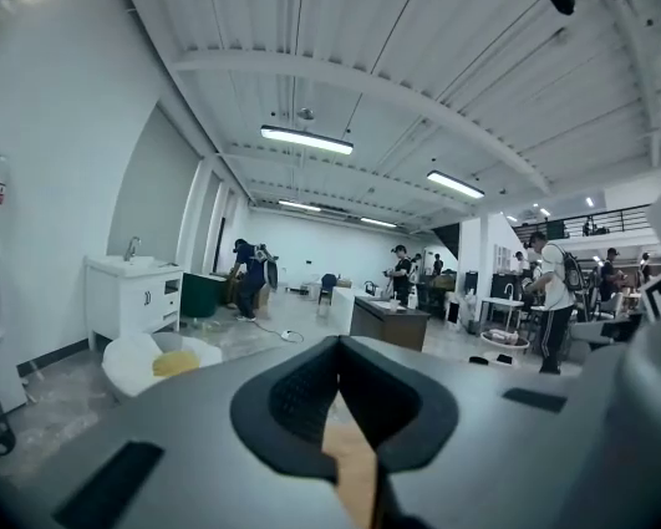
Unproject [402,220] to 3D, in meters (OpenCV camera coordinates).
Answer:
(1.803, -1.072, 4.411)

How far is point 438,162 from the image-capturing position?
2.411 meters

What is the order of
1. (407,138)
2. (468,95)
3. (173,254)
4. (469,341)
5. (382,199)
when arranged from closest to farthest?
(468,95) → (407,138) → (173,254) → (469,341) → (382,199)

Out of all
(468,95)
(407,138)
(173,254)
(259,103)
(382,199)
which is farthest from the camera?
(382,199)

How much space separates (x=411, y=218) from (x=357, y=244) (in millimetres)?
1543

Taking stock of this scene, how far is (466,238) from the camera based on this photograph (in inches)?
162.17

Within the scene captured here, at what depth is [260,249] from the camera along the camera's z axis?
2766mm

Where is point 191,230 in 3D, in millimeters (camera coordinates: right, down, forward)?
(-2275, -503, 2643)

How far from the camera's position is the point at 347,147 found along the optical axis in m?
2.030

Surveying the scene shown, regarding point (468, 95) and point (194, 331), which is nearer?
point (468, 95)

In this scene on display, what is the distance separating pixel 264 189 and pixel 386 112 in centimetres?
321.4

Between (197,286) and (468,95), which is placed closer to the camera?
(468,95)

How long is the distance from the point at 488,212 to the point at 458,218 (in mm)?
812

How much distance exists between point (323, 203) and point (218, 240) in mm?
2591

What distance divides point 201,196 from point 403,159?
11.096 ft

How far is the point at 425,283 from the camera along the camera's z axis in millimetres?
4841

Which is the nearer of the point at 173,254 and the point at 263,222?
the point at 173,254

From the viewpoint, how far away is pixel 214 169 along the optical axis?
2937mm

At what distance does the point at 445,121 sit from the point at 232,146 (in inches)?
129.05

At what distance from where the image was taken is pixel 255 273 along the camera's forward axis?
8.997 feet

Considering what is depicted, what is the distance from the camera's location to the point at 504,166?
1.962 metres

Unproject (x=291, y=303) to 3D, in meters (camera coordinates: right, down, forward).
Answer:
(-0.951, 0.961, 4.599)

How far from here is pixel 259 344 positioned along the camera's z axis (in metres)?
2.161
